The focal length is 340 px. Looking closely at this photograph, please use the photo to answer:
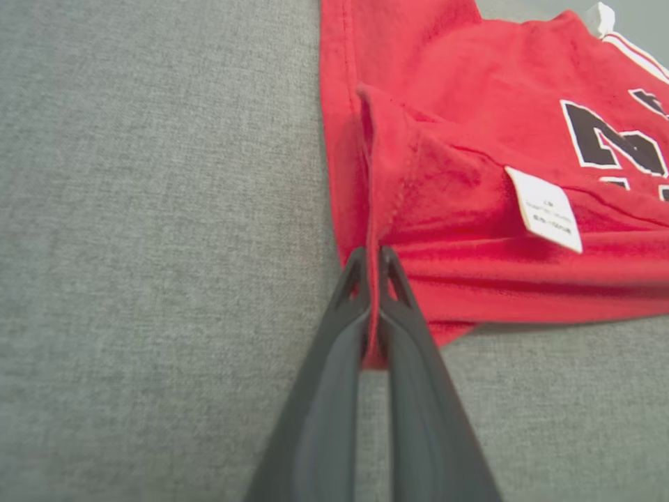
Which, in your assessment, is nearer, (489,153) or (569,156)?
(489,153)

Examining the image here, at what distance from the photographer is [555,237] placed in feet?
0.35

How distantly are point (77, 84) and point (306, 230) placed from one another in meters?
0.10

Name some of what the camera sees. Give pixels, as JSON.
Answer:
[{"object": "red hem", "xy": [373, 265]}]

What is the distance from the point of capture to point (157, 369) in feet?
0.32

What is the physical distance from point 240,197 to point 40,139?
0.07 m

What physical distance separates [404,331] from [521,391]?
7.2 cm

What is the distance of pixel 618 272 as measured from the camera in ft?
0.43

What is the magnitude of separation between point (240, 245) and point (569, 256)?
0.13 metres

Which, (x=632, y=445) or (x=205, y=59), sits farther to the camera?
(x=205, y=59)

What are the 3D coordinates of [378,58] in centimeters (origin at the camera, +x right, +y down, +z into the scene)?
(2.3, -9.9, 17.0)

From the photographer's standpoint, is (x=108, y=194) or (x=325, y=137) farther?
(x=325, y=137)

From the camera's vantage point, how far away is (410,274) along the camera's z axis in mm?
116

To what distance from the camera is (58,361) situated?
9.3 cm

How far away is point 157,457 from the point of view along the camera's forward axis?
0.09m

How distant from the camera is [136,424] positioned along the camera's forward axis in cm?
9.2

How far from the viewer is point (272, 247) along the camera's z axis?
0.12 m

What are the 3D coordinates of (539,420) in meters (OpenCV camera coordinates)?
(0.071, 0.059, 0.113)
